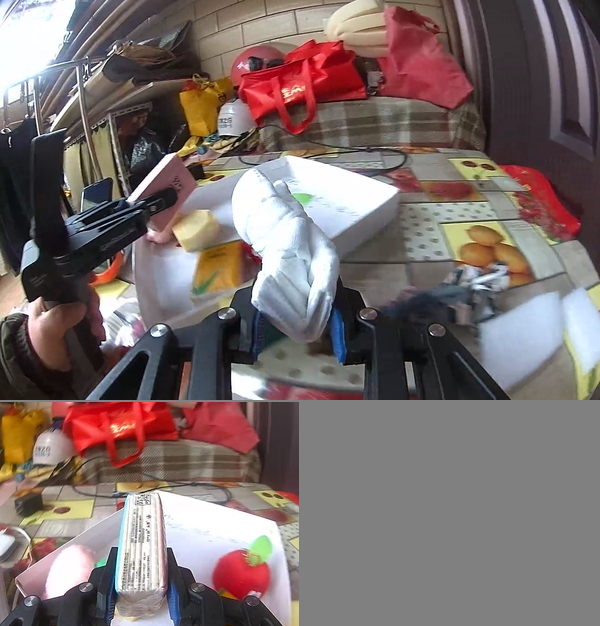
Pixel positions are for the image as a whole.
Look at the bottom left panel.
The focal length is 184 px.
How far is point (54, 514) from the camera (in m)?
0.366
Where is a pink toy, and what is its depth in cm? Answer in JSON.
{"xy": [69, 568], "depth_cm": 14.3}
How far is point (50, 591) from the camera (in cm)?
14.1
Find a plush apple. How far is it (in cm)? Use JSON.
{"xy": [240, 571], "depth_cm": 15.5}
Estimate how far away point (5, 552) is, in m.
0.217
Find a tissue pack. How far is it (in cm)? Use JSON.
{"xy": [142, 545], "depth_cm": 9.3}
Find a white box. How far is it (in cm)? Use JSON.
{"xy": [204, 524], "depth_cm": 32.1}
